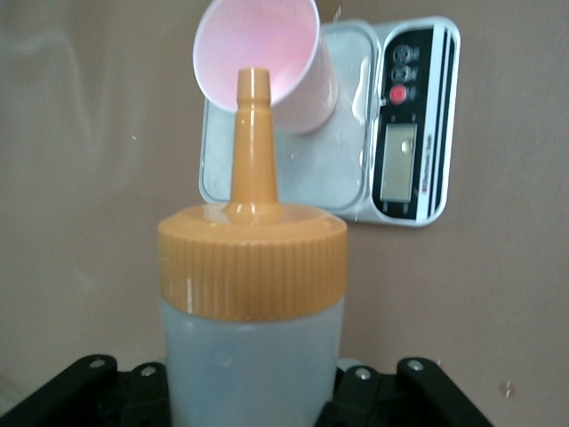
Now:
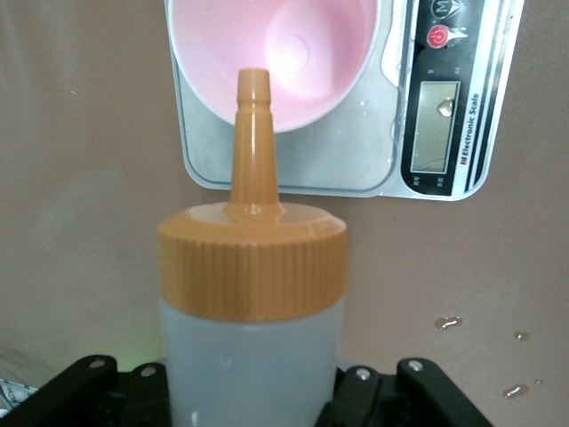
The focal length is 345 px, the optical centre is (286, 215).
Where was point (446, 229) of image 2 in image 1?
[420, 261]
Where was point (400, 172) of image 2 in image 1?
[371, 197]
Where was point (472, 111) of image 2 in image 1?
[428, 149]
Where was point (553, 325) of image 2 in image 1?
[539, 376]
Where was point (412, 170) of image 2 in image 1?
[381, 197]
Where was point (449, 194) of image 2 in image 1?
[414, 218]
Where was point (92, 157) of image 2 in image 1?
[133, 188]
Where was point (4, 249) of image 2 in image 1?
[41, 268]
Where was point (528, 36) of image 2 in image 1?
[472, 99]
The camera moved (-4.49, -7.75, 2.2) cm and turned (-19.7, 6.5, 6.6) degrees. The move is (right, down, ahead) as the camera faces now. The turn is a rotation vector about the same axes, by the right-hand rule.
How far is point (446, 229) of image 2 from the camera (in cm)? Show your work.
Match in image 1: (420, 261)
Lens distortion: small
Without the rotation = (420, 261) rotated by (19.7, -6.5, -6.6) degrees = (376, 128)
Parallax in y = 128 - 229 = -101 px
Pixels from centre = 128 - 215 = -87 px
Depth = (focal length × move down - pixels from centre × move ahead) / parallax = (345 × (-7.75) - (-87) × 2.2) / (-101) = (-2673.75 - (-191.4)) / (-101) = -2482.35 / (-101) = 24.6 cm
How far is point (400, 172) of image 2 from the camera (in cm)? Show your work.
Match in image 1: (371, 197)
Lens distortion: small
Without the rotation = (371, 197) rotated by (19.7, -6.5, -6.6) degrees = (326, 64)
Parallax in y = 64 - 172 = -108 px
Pixels from centre = 64 - 215 = -151 px
Depth = (focal length × move down - pixels from centre × move ahead) / parallax = (345 × (-7.75) - (-151) × 2.2) / (-108) = (-2673.75 - (-332.2)) / (-108) = -2341.55 / (-108) = 21.7 cm
